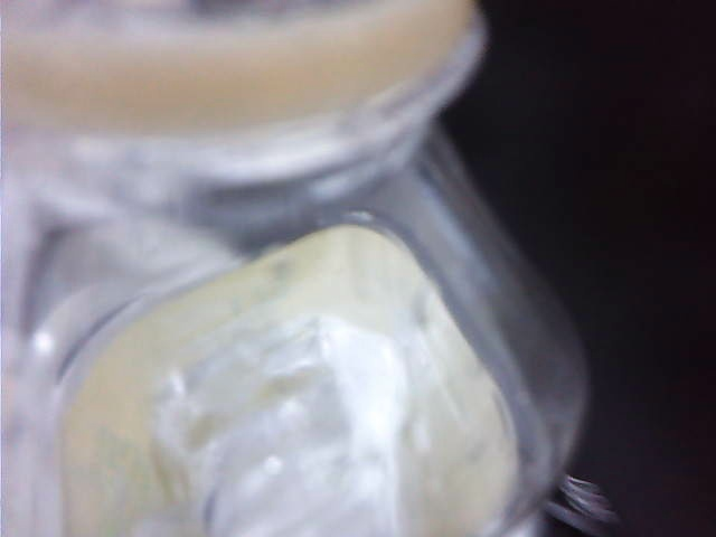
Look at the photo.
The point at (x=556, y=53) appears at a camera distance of 210 millimeters.
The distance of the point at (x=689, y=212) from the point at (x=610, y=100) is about 53 millimeters.
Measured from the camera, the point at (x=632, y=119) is 199 millimeters away.
